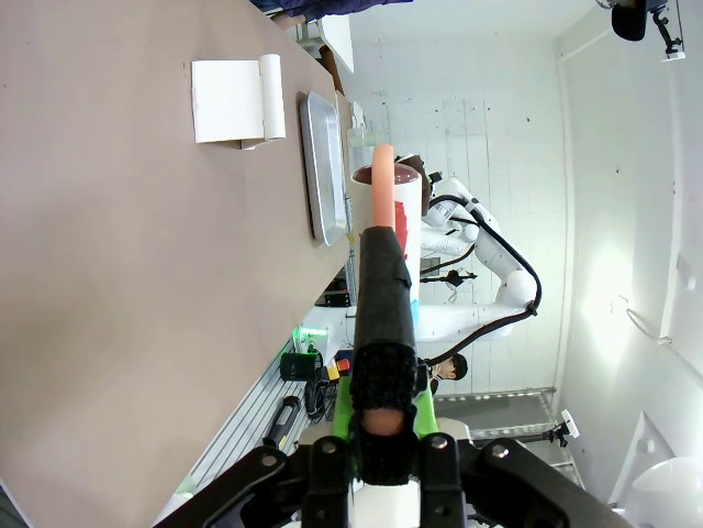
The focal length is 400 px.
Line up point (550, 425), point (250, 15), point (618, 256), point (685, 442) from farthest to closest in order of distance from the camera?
point (550, 425) > point (618, 256) > point (685, 442) > point (250, 15)

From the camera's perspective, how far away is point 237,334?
0.508 meters

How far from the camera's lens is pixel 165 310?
1.173 ft

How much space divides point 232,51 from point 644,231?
269.5 centimetres

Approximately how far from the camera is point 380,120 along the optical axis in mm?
3716

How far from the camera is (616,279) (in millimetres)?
2638

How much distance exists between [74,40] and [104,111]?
72mm

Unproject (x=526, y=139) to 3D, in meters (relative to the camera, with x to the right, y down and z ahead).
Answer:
(1.644, -1.438, 3.503)

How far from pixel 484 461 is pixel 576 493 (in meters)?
0.026

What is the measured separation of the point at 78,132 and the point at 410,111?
3.830m

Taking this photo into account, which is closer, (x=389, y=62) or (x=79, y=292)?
(x=79, y=292)

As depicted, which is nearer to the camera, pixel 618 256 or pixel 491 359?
pixel 618 256

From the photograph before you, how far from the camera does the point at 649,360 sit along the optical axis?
212.2 cm

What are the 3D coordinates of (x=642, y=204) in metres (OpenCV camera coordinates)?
(1.918, -0.552, 2.188)

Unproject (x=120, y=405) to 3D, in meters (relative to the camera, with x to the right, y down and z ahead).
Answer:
(-0.201, 0.101, 0.281)

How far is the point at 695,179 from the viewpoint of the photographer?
1548mm

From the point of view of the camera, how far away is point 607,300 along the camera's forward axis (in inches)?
110.13

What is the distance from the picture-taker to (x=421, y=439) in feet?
0.352

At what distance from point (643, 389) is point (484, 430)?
6.329ft

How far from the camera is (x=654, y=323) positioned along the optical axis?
2.089m

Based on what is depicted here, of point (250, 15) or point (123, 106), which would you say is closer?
point (123, 106)

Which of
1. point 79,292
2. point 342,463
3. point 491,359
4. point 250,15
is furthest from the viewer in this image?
point 491,359

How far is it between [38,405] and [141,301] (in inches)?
5.61
